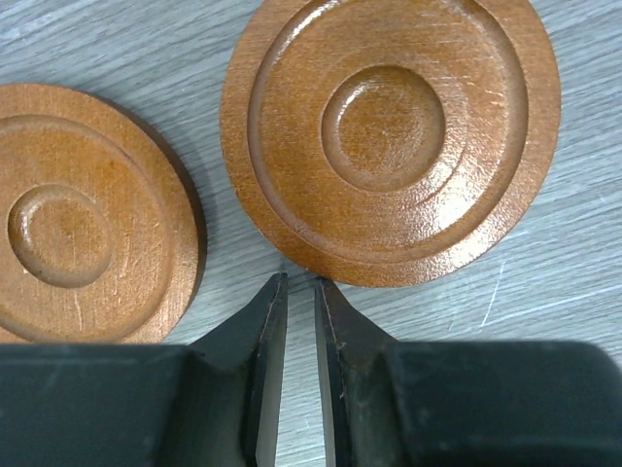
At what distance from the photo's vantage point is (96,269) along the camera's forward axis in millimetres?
147

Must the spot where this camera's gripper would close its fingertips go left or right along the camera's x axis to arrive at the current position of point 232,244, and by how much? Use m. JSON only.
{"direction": "left", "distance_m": 0.026}

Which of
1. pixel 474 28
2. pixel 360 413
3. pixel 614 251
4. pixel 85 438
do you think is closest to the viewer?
pixel 85 438

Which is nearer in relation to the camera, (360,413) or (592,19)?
(360,413)

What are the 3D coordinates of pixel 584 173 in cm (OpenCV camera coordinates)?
(9.9, -2.3, 13.5)

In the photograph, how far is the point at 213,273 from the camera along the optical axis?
152mm

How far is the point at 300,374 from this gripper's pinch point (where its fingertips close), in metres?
0.041

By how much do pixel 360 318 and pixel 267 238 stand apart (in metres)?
0.051

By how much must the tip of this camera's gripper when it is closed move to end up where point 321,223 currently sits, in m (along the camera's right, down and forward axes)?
(0.008, -0.023, -0.014)

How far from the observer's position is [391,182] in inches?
5.18

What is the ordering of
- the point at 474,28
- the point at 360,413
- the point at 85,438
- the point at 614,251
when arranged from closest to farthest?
1. the point at 85,438
2. the point at 360,413
3. the point at 474,28
4. the point at 614,251

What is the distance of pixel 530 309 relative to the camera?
0.148m

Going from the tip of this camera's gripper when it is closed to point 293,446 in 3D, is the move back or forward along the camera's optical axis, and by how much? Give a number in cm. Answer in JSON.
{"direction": "forward", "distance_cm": 2.1}

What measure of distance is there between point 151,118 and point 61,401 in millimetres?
126

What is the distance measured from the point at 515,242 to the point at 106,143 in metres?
0.152

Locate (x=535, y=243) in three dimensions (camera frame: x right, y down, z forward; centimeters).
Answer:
(8.6, 0.2, 14.2)

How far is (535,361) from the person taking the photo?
33 millimetres

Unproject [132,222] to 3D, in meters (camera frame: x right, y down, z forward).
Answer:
(-0.064, -0.006, 0.139)

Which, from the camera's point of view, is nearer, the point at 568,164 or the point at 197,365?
the point at 197,365

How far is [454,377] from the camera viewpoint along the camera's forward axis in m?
0.032

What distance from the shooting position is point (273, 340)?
3.84 inches

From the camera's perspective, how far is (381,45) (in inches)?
4.74

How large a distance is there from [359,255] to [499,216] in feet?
0.160

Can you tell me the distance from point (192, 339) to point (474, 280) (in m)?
0.116

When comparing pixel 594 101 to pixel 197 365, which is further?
pixel 594 101

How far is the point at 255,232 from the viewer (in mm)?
146

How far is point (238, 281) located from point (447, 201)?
0.274 ft
